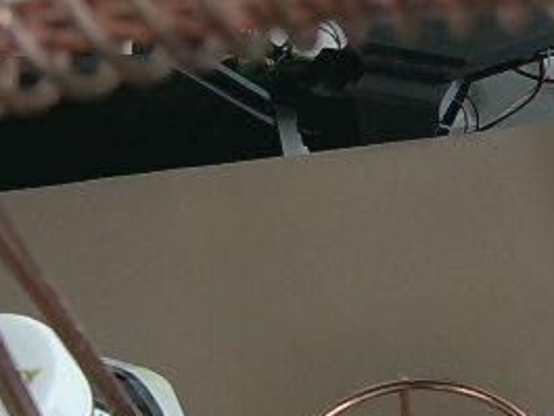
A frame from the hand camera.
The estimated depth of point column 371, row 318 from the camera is 436 millimetres.
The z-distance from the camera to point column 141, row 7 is 79 millimetres.
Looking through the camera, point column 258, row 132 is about 535 millimetres away.
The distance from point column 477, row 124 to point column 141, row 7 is 563 millimetres.
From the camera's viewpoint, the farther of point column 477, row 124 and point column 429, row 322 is point column 477, row 124.
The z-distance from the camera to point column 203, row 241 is 480 millimetres.
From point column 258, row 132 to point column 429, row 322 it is 160 millimetres.
